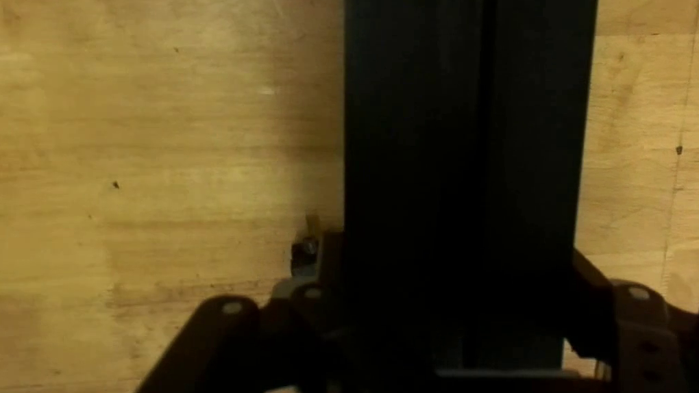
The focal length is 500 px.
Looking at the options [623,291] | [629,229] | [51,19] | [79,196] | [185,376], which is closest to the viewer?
[185,376]

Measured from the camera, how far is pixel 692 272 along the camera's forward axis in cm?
37.9

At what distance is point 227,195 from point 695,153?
32.6 cm

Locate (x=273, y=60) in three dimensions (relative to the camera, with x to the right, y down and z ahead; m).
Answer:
(-0.048, -0.085, 0.314)

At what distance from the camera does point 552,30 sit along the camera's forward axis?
0.424 feet

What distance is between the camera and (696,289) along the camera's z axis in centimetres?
38.2

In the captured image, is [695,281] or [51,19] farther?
[695,281]

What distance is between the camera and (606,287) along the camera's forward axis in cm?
12.8

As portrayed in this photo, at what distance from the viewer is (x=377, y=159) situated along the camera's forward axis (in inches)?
5.40

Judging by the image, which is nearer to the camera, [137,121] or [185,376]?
[185,376]

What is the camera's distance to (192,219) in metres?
0.334

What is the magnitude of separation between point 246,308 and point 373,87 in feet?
0.210

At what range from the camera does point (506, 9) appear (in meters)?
0.128

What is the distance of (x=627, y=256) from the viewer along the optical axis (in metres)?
0.370

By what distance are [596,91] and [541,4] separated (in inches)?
9.47

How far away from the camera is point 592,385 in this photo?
0.095m

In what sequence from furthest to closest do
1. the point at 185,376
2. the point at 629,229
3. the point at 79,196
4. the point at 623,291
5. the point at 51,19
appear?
the point at 629,229 → the point at 79,196 → the point at 51,19 → the point at 623,291 → the point at 185,376

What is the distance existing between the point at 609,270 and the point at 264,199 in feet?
0.841

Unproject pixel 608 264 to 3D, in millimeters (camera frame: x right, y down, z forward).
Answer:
(191, 50, 370)

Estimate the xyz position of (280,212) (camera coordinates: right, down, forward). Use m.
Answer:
(-0.046, 0.011, 0.338)

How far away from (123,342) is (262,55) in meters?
0.218

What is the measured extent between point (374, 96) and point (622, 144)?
0.282 meters

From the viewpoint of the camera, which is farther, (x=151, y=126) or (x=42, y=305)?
(x=42, y=305)
